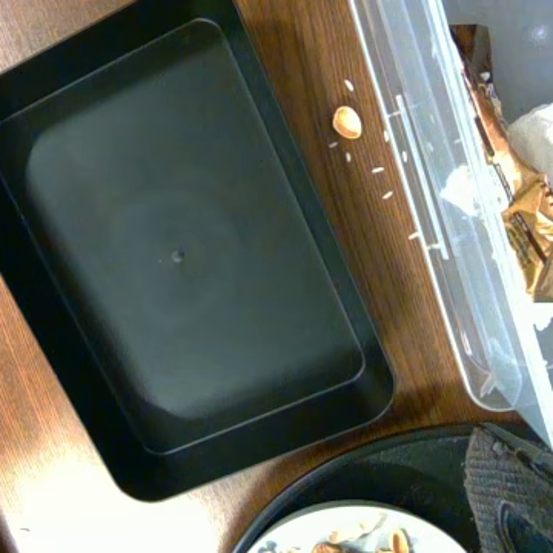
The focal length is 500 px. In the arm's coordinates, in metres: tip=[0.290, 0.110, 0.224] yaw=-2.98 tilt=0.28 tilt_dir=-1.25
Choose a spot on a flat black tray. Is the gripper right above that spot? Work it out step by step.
Flat black tray: pixel (182, 261)
Going straight down, the gripper lands at: (243, 266)
Offset right in the picture ≈ -0.040 m
Offset up in the picture ≈ 0.002 m
Picture right, in the arm's axes = (cos(yaw), sin(yaw)) = (cos(-2.98), sin(-2.98)) = (-0.987, -0.161)
Picture up, in the arm's axes = (-sin(yaw), cos(yaw)) = (0.161, -0.987)
Move = offset right × picture right + offset up × picture up = -0.040 × (-0.987, -0.161) + 0.002 × (0.161, -0.987) = (0.040, 0.004) m
Goal = tip + move = (0.290, 0.110) + (0.040, 0.004) = (0.330, 0.114) m
Distance to move = √(0.040² + 0.004²) = 0.040 m
Lined up (within 0.02 m)? 0.040 ≥ 0.02, so no
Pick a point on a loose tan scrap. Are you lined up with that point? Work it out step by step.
Loose tan scrap: pixel (349, 120)
Going straight down, the gripper lands at: (243, 266)
Offset right in the picture ≈ 0.062 m
Offset up in the picture ≈ 0.091 m
Picture right, in the arm's axes = (cos(yaw), sin(yaw)) = (cos(-2.98), sin(-2.98)) = (-0.987, -0.161)
Picture up, in the arm's axes = (-sin(yaw), cos(yaw)) = (0.161, -0.987)
Move = offset right × picture right + offset up × picture up = 0.062 × (-0.987, -0.161) + 0.091 × (0.161, -0.987) = (-0.047, -0.100) m
Goal = tip + move = (0.290, 0.110) + (-0.047, -0.100) = (0.243, 0.010) m
Distance to move = √((-0.047)² + (-0.100)²) = 0.110 m
Lined up (within 0.02 m)? 0.110 ≥ 0.02, so no
